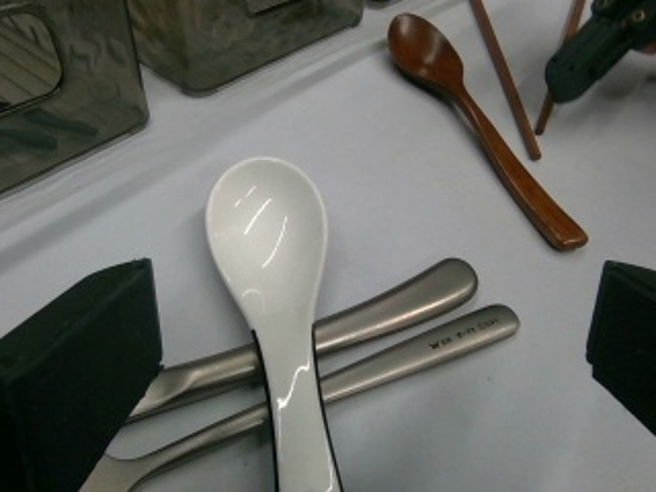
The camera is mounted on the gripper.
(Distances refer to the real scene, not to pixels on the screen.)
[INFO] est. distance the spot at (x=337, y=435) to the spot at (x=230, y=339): 4.5 cm
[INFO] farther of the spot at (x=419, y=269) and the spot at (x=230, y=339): the spot at (x=419, y=269)
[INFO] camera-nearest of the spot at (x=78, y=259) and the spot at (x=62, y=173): the spot at (x=78, y=259)
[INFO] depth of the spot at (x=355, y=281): 16.5 cm
